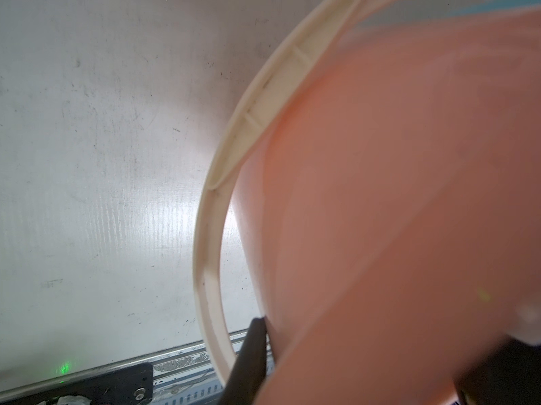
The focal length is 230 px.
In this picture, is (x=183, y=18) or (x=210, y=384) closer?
(x=183, y=18)

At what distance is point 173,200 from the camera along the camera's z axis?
0.820 feet

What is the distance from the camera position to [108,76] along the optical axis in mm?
191

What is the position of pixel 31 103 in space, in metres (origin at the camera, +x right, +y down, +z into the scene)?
(-0.182, -0.071, 0.181)

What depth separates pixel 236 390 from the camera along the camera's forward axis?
0.201 ft

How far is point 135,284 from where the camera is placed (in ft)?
0.884

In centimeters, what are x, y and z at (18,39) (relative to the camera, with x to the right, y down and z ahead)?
(-17.6, -10.7, 16.6)

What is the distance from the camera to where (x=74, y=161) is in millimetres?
204

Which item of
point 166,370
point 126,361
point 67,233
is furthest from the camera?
point 166,370

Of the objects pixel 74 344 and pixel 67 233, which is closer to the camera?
pixel 67 233

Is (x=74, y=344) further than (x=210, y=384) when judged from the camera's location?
No

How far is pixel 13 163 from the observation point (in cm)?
19.0

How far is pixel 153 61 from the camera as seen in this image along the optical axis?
0.198 meters

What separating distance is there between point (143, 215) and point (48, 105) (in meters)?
0.111

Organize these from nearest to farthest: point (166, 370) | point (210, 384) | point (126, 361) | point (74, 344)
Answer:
point (74, 344) < point (126, 361) < point (166, 370) < point (210, 384)

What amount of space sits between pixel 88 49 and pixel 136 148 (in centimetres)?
7.5

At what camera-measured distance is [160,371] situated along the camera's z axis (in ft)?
1.088

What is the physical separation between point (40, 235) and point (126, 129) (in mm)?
120

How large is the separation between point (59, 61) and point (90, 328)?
0.841 ft

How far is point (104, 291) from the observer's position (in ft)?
0.849

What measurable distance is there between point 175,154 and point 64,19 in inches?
4.52

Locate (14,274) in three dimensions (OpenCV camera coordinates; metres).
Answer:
(-0.236, 0.062, 0.220)

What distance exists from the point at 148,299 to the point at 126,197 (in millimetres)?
127
